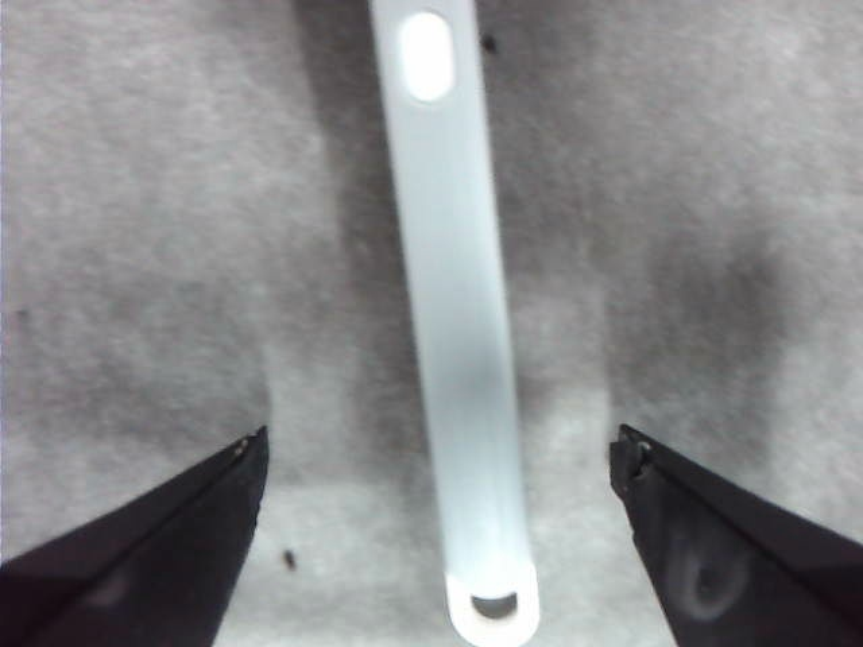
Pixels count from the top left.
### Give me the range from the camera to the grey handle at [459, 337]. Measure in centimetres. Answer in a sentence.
The grey handle at [459, 337] lies at roughly 12.3 centimeters from the camera.

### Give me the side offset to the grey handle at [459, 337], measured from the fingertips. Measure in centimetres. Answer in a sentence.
I need to move sideways to line up with the grey handle at [459, 337], and the move is 0.4 centimeters right.

